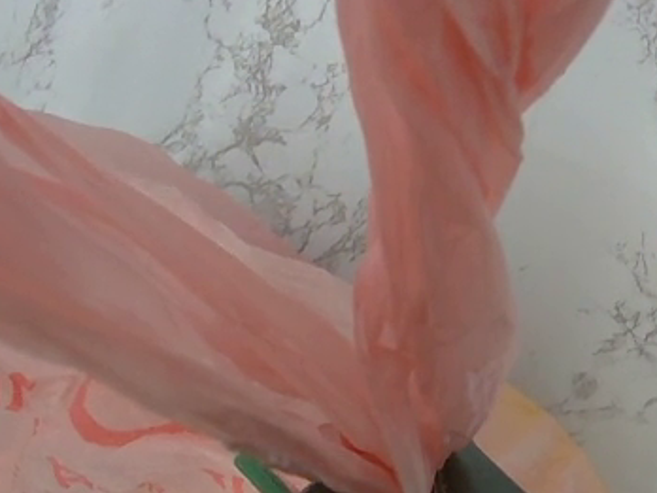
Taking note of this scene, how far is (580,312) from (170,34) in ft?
0.99

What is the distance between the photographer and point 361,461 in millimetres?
101

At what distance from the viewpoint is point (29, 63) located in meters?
0.51

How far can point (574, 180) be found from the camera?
1.250 ft

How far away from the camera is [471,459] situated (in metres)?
0.10

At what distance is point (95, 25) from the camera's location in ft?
1.64

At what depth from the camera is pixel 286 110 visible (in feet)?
1.45

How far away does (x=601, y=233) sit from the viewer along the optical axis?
1.212 ft

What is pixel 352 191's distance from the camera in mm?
417

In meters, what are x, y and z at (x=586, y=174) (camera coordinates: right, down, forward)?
(0.136, -0.038, 0.380)

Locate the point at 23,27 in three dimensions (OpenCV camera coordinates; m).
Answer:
(-0.195, -0.141, 0.515)

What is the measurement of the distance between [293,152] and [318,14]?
88mm

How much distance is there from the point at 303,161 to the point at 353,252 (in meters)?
0.06

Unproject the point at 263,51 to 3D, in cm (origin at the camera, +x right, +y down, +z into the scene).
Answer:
(-3.7, -11.5, 45.8)

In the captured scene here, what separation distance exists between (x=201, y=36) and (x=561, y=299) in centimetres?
27.1

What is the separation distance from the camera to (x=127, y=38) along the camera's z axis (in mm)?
489
